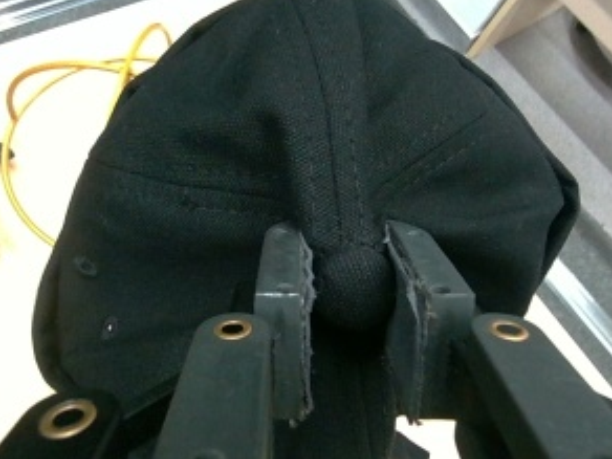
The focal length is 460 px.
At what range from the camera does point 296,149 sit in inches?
4.00

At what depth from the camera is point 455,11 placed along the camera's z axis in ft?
4.750

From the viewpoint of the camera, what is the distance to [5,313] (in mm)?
403

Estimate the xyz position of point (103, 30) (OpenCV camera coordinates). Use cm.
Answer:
(-23.8, -23.4, 53.2)

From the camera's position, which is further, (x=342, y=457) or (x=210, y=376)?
(x=342, y=457)

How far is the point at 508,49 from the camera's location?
1569 millimetres

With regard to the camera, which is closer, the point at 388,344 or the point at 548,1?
the point at 388,344

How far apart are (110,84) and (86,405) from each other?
522 mm

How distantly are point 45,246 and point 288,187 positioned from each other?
16.04 inches

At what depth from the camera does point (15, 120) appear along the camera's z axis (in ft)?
1.535

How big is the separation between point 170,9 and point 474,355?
60.9 cm

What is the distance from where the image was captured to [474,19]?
141.3 cm

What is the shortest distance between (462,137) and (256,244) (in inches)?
2.46

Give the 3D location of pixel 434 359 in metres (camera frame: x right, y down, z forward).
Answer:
(0.022, 0.022, 0.078)

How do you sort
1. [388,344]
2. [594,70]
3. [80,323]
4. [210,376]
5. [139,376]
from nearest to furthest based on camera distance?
[210,376] < [388,344] < [139,376] < [80,323] < [594,70]

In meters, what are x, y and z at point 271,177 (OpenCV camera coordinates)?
(-0.009, -0.013, 0.113)

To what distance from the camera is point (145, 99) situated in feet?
0.446

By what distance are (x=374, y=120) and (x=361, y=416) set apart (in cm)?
7.4

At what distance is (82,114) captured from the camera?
0.488 meters

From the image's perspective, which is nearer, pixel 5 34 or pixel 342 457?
pixel 342 457

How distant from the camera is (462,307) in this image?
75 mm

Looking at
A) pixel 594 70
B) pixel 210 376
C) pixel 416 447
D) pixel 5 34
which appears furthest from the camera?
pixel 594 70

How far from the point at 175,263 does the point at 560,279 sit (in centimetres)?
137.5
